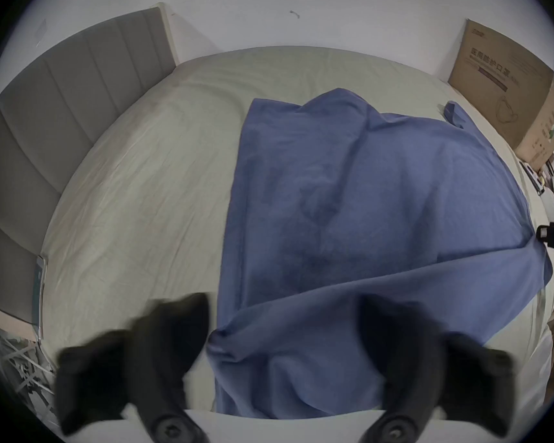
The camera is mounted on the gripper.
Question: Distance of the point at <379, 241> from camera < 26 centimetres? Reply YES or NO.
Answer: YES.

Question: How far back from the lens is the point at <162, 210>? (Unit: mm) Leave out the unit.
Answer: 182

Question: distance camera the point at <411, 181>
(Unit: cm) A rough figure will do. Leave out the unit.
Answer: 18

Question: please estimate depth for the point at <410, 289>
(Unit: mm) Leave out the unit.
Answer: 130

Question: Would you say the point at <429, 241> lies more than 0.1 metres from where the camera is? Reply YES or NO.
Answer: YES.

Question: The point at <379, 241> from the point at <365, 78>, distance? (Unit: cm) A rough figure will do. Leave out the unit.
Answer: 46

